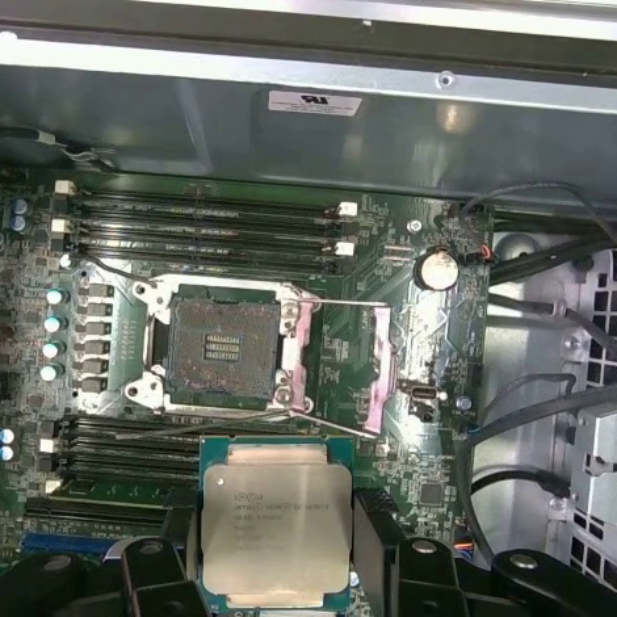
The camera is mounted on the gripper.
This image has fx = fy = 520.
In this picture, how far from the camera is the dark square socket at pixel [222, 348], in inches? 11.2 inches from the camera.
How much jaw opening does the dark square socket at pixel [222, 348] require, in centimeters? I'd say 5.9 centimeters.
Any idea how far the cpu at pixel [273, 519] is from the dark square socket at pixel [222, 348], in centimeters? About 14.7 centimeters, straight-line.
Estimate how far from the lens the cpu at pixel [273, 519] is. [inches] Somewhere near 5.6 inches.
